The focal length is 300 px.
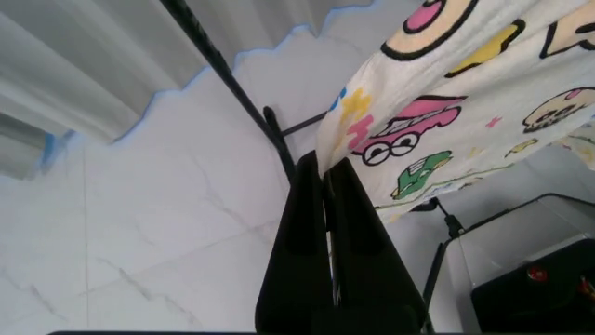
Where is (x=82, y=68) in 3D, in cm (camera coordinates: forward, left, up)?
(105.2, 74.2, 36.0)

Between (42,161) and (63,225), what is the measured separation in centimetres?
33.8

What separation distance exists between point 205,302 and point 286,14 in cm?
112.5

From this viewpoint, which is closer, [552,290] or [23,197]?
[552,290]

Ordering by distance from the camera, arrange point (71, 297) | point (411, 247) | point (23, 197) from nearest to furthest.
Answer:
point (411, 247), point (71, 297), point (23, 197)

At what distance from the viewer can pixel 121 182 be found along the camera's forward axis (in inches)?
45.86

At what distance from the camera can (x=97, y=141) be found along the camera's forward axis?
1.257 meters

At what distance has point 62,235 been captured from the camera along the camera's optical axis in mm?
1136

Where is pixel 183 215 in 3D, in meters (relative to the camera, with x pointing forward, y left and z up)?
(1.071, 0.389, -0.159)

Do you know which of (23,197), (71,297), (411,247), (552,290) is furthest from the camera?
(23,197)

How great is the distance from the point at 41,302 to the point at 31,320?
60 millimetres

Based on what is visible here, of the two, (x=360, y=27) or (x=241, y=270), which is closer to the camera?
(x=241, y=270)

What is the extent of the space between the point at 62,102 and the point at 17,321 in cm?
78.4

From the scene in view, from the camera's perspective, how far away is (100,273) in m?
1.057

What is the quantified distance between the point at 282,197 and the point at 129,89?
0.831 m

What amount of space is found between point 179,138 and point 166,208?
278mm

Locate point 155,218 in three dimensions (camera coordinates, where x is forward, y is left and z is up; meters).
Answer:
(1.088, 0.497, -0.172)

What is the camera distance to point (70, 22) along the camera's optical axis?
101.1cm

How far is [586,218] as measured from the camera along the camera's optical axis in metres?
0.585

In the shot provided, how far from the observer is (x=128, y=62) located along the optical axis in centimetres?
118.6

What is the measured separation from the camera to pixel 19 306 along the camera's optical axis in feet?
3.528

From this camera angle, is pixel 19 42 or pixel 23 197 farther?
pixel 23 197

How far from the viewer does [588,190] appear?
812 mm
